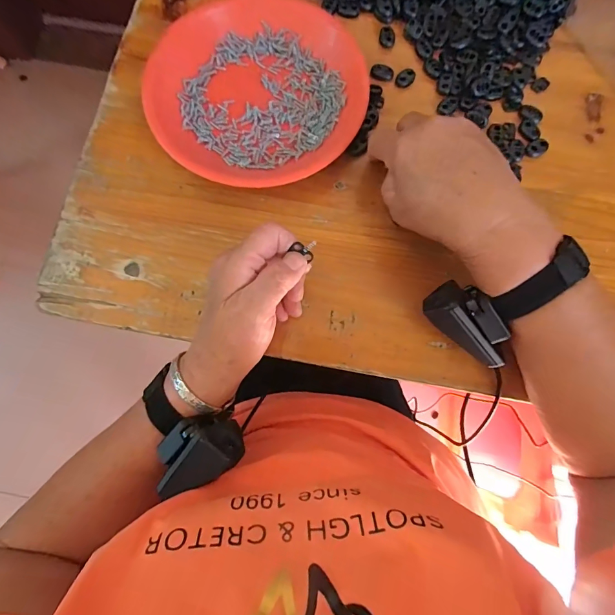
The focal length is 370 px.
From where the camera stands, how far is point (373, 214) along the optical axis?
1.089ft

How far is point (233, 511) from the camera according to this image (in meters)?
0.229

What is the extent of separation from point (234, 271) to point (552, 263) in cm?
20.7

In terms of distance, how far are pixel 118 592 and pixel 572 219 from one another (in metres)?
0.427

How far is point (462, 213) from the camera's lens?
246 mm

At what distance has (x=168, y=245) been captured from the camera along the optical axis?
1.062 ft

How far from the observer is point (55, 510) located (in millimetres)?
271

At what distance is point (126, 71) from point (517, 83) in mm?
379

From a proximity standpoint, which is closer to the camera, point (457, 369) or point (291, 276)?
point (291, 276)

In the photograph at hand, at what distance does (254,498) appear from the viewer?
0.238 metres

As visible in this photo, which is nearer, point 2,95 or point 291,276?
point 291,276

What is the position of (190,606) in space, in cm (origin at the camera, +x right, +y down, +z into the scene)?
(-5.6, 14.5, 18.2)

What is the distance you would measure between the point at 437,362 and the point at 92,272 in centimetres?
30.6

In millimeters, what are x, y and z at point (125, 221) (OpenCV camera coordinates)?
(-161, -77, 332)

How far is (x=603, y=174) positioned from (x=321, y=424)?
0.351 metres

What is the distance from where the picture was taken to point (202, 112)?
13.68 inches

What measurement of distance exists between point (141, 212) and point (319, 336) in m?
0.192

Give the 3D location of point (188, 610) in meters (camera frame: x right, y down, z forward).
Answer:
(-0.057, 0.146, 0.180)

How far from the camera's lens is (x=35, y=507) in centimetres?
27.8

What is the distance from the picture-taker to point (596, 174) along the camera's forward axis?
1.113 feet

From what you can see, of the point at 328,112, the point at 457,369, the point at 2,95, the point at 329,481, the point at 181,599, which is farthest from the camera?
the point at 2,95

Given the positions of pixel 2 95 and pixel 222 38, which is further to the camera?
pixel 2 95

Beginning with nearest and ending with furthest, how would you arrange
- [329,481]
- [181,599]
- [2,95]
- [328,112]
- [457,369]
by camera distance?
[181,599] < [329,481] < [457,369] < [328,112] < [2,95]
